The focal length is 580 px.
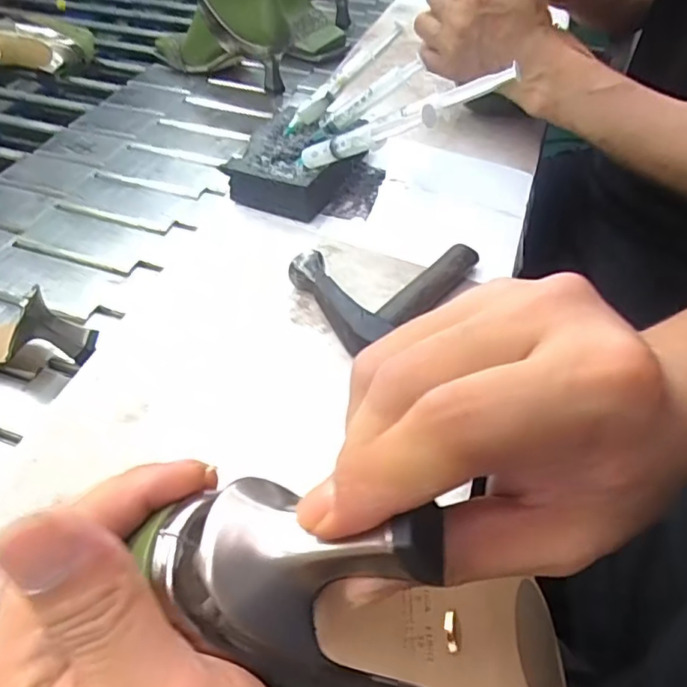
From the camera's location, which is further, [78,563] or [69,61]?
[69,61]

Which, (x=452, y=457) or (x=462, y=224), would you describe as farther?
(x=462, y=224)

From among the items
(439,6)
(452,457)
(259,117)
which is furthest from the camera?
(259,117)

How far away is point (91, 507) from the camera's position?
0.532ft

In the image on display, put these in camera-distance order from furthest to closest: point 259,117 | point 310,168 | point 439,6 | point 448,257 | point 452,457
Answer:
1. point 259,117
2. point 439,6
3. point 310,168
4. point 448,257
5. point 452,457

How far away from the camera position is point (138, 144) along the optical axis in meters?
0.677

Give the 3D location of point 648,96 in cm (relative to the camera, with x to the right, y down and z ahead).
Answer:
(26.0, -21.0, 49.3)

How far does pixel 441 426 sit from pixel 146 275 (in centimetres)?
44.4

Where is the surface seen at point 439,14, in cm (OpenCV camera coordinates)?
(8.7, -29.7, 52.3)

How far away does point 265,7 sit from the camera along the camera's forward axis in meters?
0.694

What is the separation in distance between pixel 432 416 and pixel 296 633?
77 millimetres

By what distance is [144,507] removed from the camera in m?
0.173

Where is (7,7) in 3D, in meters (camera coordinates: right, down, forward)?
(-0.600, -0.599, 1.032)

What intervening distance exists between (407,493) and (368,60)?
0.459 meters

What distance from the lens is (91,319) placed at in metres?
0.478

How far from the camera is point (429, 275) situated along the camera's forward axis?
40.6 cm

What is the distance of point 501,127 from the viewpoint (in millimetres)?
591

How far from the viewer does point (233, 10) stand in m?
0.727

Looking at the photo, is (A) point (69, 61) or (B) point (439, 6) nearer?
(B) point (439, 6)

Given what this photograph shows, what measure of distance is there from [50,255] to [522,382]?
1.688ft

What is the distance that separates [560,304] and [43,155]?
67.8cm

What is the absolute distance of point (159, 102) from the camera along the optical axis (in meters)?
0.756

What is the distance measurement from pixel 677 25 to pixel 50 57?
783 mm
